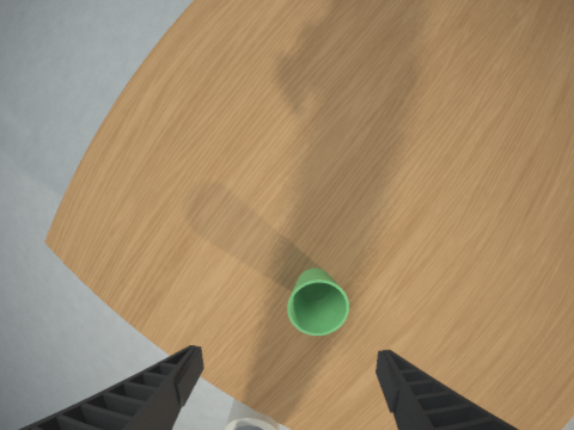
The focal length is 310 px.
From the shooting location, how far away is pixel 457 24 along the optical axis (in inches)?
13.69

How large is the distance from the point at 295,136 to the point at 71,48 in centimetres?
128.2

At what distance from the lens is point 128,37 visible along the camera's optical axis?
3.231 ft

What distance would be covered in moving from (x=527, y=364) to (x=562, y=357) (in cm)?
10.5

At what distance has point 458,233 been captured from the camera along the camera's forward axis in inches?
15.09

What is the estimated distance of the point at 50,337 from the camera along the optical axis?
1.155 m

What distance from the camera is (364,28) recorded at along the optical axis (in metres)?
0.356

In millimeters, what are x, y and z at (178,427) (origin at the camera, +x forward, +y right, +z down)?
(1176, -514, 986)

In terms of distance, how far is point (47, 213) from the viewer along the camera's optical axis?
3.542 feet

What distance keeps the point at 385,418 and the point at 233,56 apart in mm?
588

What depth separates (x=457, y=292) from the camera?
393 mm

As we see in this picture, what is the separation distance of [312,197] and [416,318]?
0.225 meters

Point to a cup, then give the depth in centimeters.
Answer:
(317, 303), 38.8 centimeters

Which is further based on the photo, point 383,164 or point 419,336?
point 419,336

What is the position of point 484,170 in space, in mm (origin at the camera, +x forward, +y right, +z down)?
(372, 272, -62)

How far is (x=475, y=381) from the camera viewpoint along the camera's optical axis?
0.410 m
